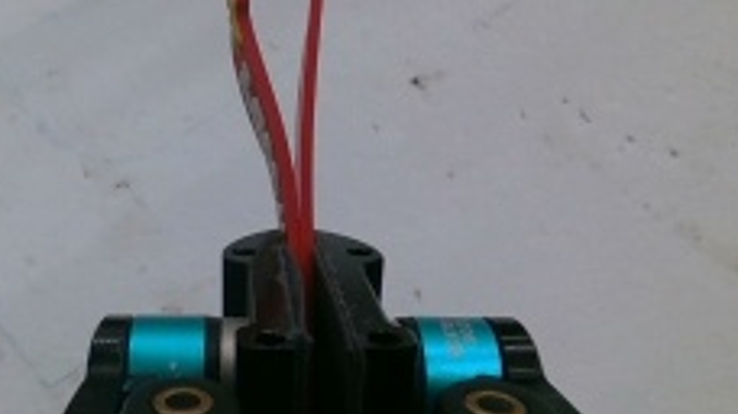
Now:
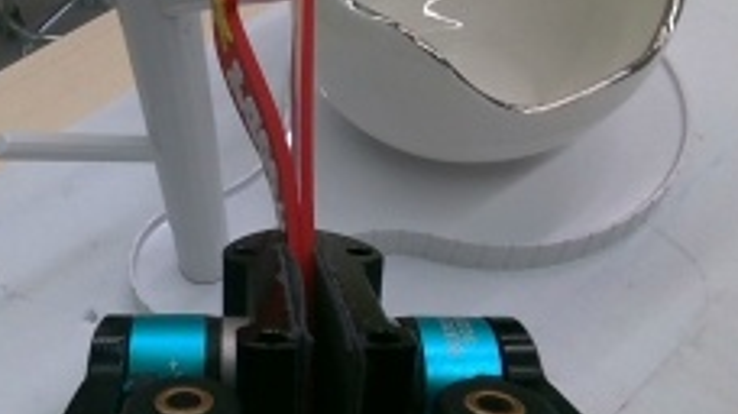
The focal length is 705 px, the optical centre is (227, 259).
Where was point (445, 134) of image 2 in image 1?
out of view
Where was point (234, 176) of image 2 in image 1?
out of view
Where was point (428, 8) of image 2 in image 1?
out of view
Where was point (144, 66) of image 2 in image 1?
out of view
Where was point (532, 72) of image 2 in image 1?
out of view
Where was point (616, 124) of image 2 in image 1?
out of view
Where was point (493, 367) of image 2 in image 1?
on the gripper
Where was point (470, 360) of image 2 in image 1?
on the gripper
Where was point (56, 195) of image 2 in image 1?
out of view
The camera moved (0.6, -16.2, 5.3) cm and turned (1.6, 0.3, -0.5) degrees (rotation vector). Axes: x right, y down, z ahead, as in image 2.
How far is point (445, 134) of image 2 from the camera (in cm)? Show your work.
Same point in image 1: out of view, so can't triangulate
Depth ≈ 24.3 cm
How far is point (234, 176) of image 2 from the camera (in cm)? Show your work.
Same point in image 1: out of view, so can't triangulate
Depth ≈ 28.6 cm
